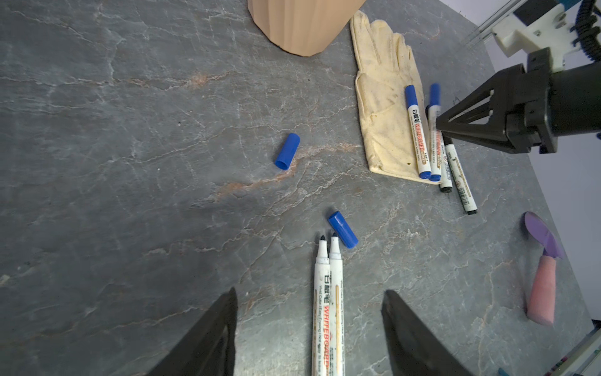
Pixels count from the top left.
1. I want to add a text label beside the blue pen cap at (410, 90) on its side away from the gripper. Should it go to the right or left of the blue pen cap at (410, 90)?
A. right
B. left
A.
2. Rebuilding this photo as paper cutout layers, should the white pen at (336, 296) be placed in front of the blue pen cap at (410, 90)?
A. no
B. yes
B.
3. If this scene were split into depth-ordered layers for compositing, would the layer for the blue pen cap at (410, 90) sit below the layer for the white pen at (336, 296)?
A. no
B. yes
B.
